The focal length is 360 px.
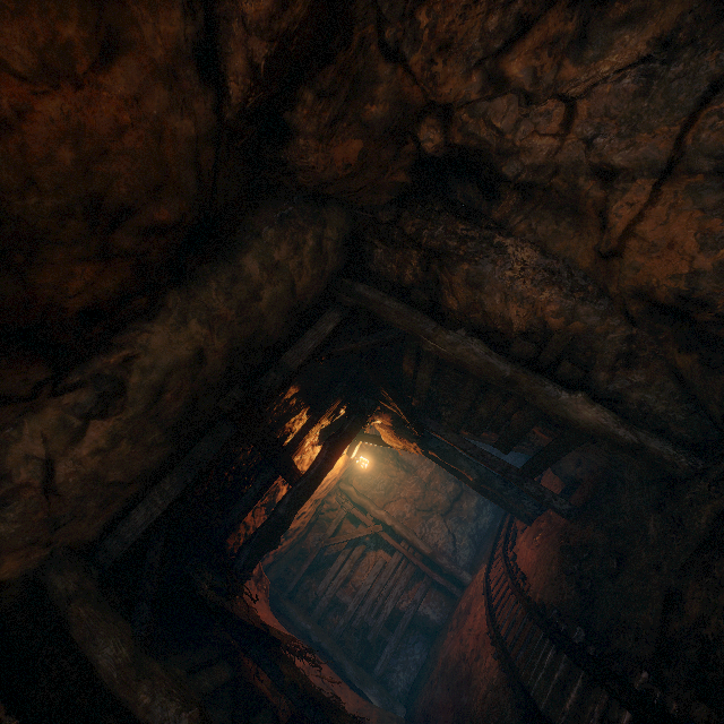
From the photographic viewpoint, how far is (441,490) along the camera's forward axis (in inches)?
472

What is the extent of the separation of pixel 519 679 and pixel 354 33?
6921mm

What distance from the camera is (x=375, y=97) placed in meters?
3.46

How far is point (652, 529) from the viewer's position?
11.8 ft

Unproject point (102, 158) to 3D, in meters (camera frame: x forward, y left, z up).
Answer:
(2.46, 1.76, 1.38)

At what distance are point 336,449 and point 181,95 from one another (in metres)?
5.27

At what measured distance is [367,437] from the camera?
8633mm

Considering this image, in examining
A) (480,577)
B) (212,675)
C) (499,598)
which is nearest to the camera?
(212,675)

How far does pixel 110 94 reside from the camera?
2.34 meters

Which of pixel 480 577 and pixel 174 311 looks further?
pixel 480 577

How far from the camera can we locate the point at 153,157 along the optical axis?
2.72 meters

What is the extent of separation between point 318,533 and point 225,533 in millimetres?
6896

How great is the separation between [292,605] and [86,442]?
897 cm

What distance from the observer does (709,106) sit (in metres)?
2.74

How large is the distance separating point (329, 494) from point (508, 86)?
10520 mm

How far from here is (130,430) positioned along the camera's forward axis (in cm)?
344

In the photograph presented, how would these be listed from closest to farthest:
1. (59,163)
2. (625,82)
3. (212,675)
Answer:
(59,163) → (625,82) → (212,675)

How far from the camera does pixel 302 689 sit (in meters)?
4.54

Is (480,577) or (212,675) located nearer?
(212,675)

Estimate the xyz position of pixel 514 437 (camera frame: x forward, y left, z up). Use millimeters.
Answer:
(5270, -2215, -1095)

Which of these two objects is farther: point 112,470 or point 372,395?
point 372,395

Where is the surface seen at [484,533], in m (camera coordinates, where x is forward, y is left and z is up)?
(11.66, -3.95, -5.52)

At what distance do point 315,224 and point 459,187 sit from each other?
190 cm
